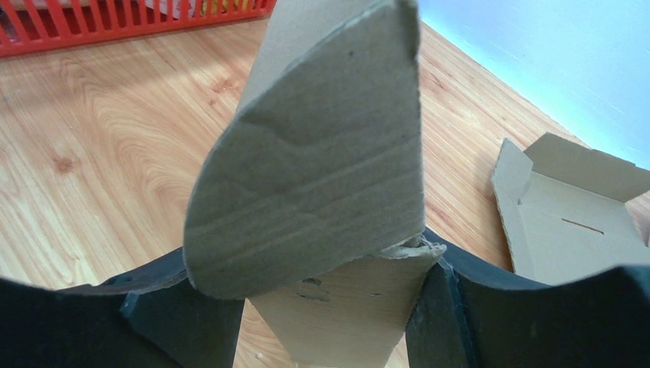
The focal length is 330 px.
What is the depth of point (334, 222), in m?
0.08
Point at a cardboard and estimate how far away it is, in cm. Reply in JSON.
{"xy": [307, 198], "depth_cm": 7.3}
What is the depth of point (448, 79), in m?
0.51
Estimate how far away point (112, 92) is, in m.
0.32
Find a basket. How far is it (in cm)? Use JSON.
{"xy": [44, 24], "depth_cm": 29.8}
